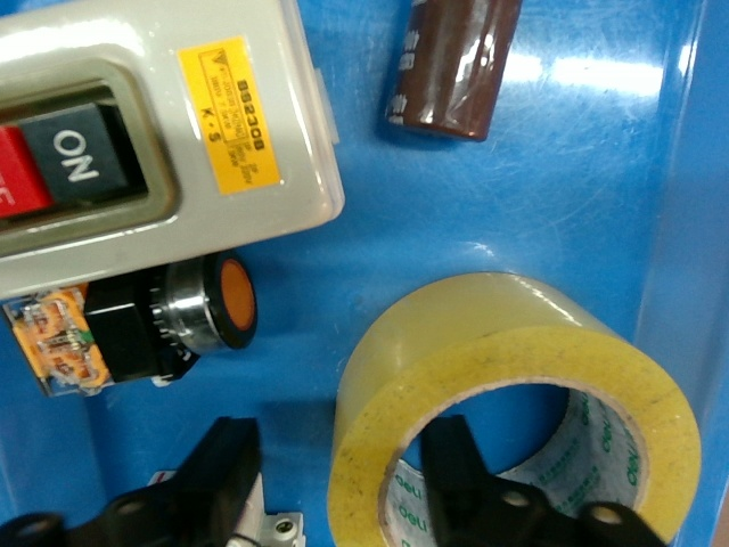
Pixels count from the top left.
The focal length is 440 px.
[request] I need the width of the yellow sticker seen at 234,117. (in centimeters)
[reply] 1.4 cm
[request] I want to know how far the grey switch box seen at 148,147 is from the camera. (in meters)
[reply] 0.094 m
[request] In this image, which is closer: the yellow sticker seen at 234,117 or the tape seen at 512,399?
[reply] the yellow sticker
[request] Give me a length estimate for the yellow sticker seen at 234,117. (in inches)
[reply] 1.2 in
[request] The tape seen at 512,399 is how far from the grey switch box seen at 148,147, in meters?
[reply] 0.154 m
